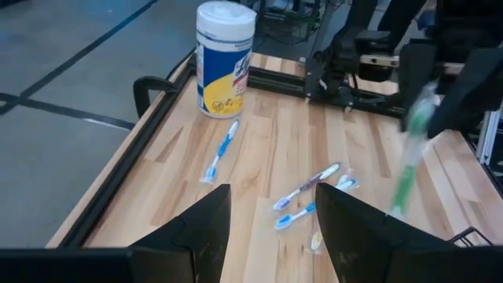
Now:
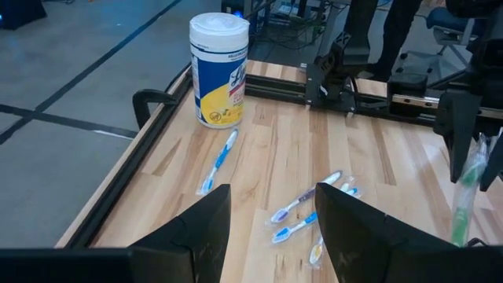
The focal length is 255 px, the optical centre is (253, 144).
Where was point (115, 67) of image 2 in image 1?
[106, 55]
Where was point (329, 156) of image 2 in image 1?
[328, 148]
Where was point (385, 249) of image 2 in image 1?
on the gripper
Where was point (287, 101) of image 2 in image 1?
[287, 93]
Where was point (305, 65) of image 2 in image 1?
[304, 59]
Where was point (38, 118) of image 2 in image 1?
[23, 104]
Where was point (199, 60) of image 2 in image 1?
[205, 48]
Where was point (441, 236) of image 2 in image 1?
[432, 225]
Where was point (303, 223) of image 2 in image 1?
[304, 211]
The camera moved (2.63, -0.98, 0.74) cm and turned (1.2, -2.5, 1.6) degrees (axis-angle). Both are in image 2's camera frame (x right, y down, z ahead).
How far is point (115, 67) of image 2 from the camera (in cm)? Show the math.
Same point in image 1: (106, 55)
Lens distortion: small
Corrected for the turn = (106, 55) rotated by (-1.2, 2.5, -1.6) degrees = (119, 67)
Shift in x = 119 - 115 = 4 px, too small to triangulate
Estimated depth ≈ 225.8 cm
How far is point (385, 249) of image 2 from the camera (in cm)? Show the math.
Same point in image 1: it moves with the camera, so can't triangulate
Estimated depth ≈ 6.0 cm
